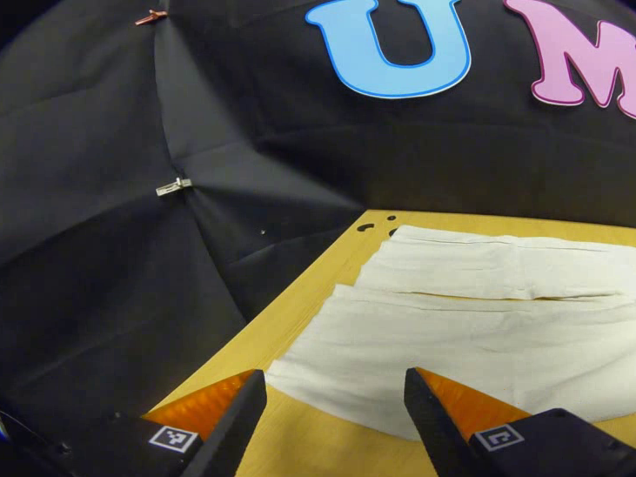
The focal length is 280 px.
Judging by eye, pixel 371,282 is 48 cm from the camera.
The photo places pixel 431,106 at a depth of 49 cm.
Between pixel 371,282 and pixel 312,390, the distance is 25 cm.
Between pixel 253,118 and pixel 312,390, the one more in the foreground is pixel 312,390.
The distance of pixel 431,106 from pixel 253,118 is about 48 cm.
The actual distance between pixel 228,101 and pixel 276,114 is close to 17 cm.
